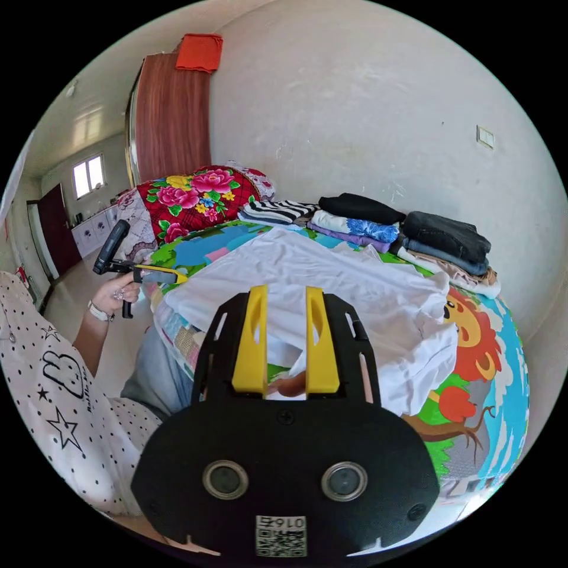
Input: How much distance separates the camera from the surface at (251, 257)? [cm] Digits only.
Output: 56.1
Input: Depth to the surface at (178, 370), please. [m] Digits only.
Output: 0.462
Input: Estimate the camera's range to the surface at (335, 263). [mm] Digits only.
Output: 529
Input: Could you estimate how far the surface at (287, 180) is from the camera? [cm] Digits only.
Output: 108.9
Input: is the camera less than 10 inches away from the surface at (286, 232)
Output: no
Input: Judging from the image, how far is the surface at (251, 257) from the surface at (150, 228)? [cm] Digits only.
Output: 55.3
